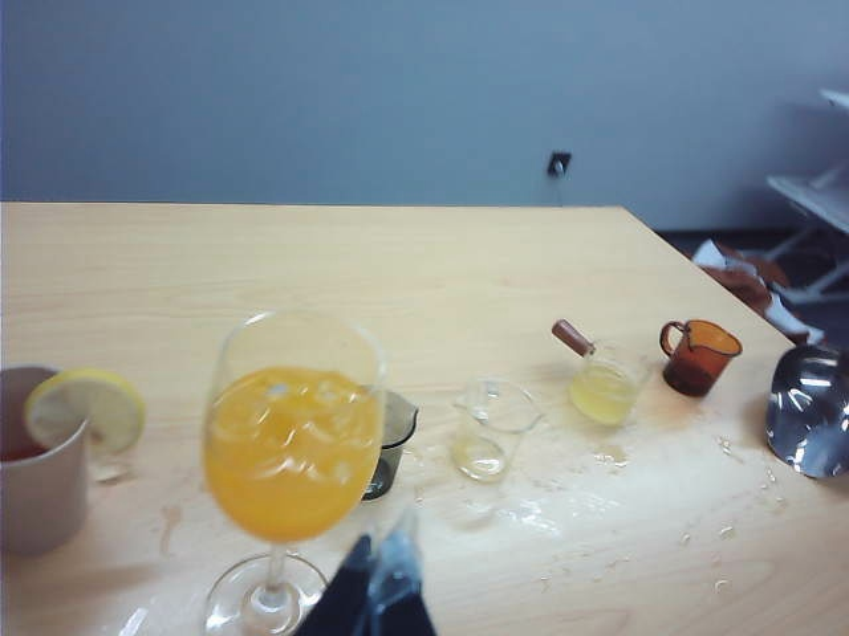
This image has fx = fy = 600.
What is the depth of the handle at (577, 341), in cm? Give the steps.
Physical size: about 4.5 cm
Opposite edges: (554, 323), (590, 351)
Size in pixels = sqrt((590 - 554)^2 + (351 - 323)^2) = 46 px
Depth = focal length * physical size / size in pixels = 600 * 4.5 / 46 = 58.7 cm
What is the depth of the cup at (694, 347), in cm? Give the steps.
Physical size: about 7.8 cm
Opposite edges: (667, 382), (714, 324)
Size in pixels = sqrt((714 - 667)^2 + (382 - 324)^2) = 75 px
Depth = focal length * physical size / size in pixels = 600 * 7.8 / 75 = 62.4 cm
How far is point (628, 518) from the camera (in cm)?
47.6
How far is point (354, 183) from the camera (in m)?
1.993
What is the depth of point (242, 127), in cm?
172.0
